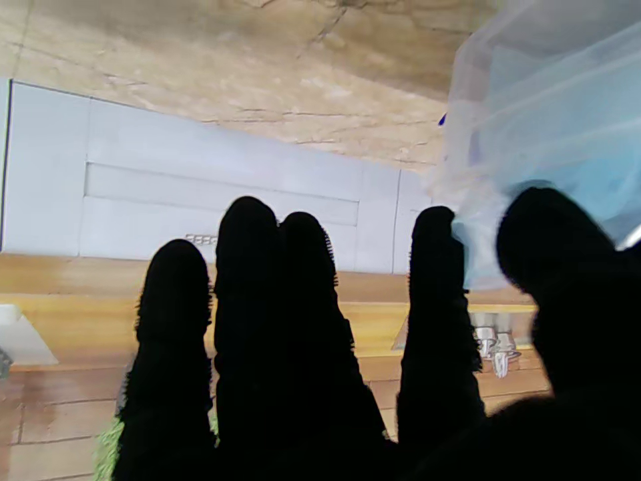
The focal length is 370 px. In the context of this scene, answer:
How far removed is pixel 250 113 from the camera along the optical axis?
0.269 meters

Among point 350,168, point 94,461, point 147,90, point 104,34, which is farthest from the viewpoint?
point 350,168

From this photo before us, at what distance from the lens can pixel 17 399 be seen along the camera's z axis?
284mm

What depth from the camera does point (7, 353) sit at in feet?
0.931

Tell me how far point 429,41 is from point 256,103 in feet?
0.415

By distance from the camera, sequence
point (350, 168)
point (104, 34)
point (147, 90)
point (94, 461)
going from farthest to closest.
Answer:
1. point (350, 168)
2. point (94, 461)
3. point (147, 90)
4. point (104, 34)

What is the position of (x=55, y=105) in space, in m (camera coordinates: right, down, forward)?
(-0.207, -0.106, 0.288)

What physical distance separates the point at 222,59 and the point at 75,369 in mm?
271

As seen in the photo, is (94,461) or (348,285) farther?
(348,285)

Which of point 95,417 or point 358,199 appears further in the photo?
point 358,199

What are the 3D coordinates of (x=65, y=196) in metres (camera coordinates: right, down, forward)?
(-0.206, -0.036, 0.298)

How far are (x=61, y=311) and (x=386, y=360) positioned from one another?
12.60 inches

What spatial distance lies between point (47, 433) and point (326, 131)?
1.059ft

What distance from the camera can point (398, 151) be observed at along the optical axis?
1.036 ft

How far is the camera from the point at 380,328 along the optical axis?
0.416 m

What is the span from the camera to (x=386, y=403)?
0.422 metres

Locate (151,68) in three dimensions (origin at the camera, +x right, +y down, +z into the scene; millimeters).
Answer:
(-101, -103, 220)

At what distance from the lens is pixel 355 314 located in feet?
1.324

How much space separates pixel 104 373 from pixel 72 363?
0.083ft

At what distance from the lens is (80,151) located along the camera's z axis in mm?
298

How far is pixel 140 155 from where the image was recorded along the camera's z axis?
0.314m

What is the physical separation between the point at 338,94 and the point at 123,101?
0.173 meters

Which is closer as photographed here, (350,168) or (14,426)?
(14,426)
